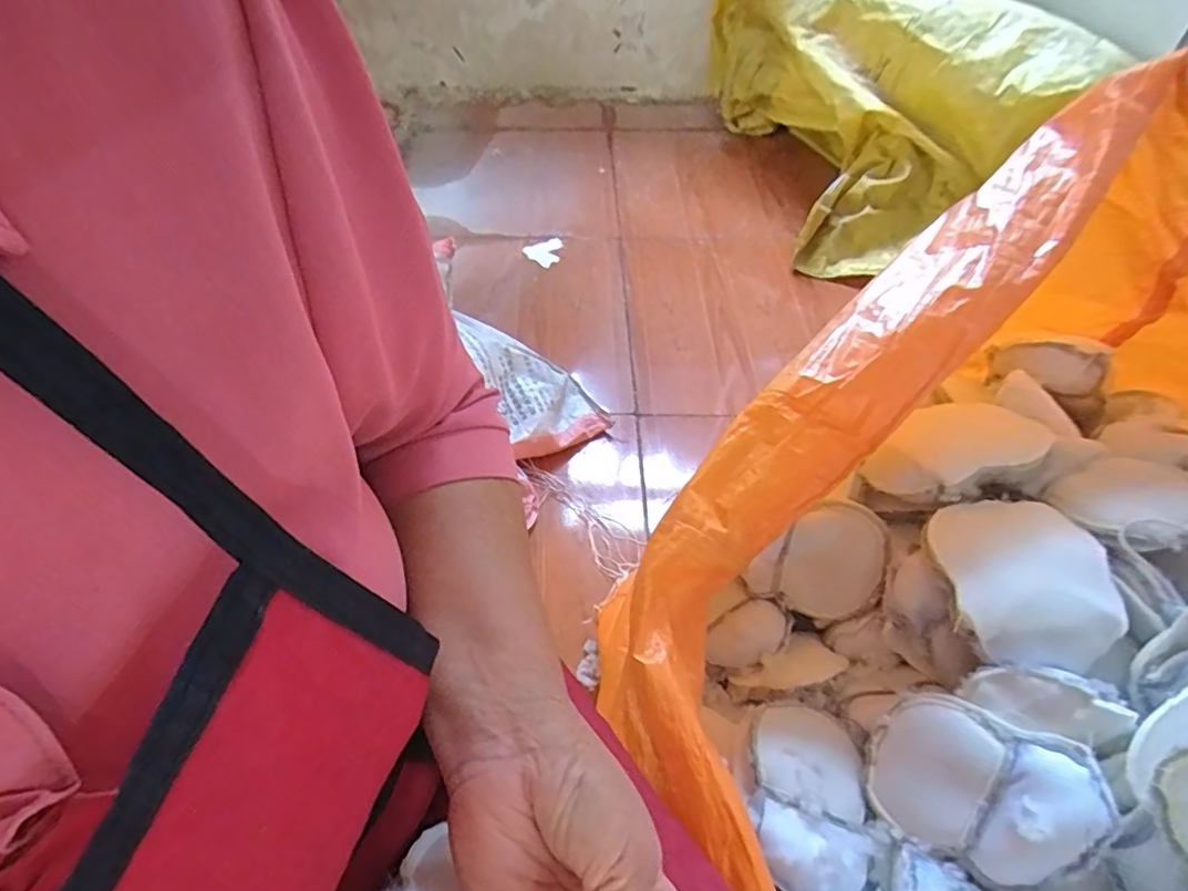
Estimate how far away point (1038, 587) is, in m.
0.586
